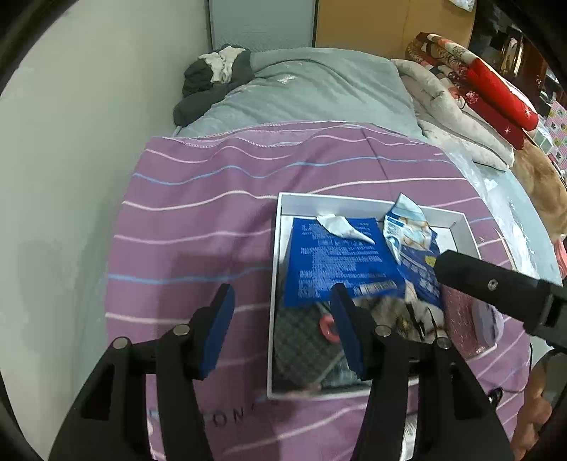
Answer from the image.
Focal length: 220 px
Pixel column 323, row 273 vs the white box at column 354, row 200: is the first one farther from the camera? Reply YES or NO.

NO

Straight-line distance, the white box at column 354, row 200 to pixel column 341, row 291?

approx. 147 millimeters

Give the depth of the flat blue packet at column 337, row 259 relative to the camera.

approx. 186 millimeters

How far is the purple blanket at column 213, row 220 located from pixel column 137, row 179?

approx. 124 millimeters

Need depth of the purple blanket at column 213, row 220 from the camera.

approx. 211 millimeters

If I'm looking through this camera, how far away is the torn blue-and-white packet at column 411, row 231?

approx. 223 millimeters

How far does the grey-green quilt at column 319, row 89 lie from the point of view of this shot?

approx. 456 millimeters

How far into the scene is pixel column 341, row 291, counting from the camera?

approx. 105 millimeters

